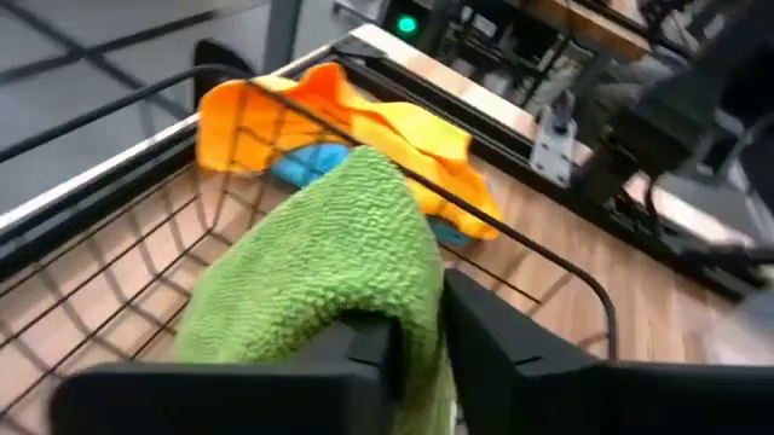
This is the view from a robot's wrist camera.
Would moving the gripper 9.8 cm in its pointing direction leave it still before the basket at column 114, row 241?
Yes.
Is the basket at column 114, row 241 located on the left relative to the gripper in this image?
Yes.
For this frame, decide whether the end effector is aligned with the cloth at column 423, row 143 to within 1 cm.
No.
Relative to my fingertips, how far to the side is the green towel at column 340, row 254? Tell me briefly.
Estimate: 2.2 cm to the left.
Given the wrist camera frame, should the end effector be moved up or down to point directly at the green towel at column 340, row 254? Tell me briefly.
Needs to go up.
Forward distance along the tool axis, fingertips to the cloth at column 423, row 143? Tell me briefly.
30.7 cm ahead.
